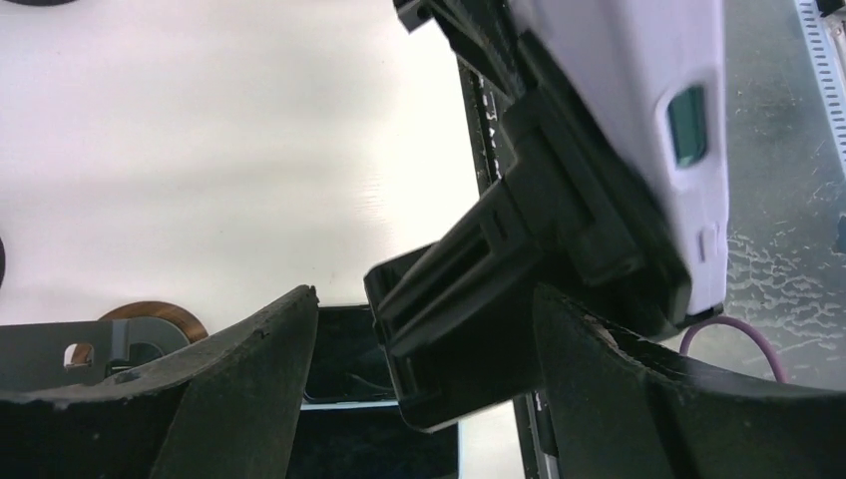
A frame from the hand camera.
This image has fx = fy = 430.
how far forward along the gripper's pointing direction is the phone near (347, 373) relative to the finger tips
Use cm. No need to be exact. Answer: 6 cm or so.
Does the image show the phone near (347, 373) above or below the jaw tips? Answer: In the image, the phone near (347, 373) is below the jaw tips.
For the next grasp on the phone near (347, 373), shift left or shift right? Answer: Left, I think.
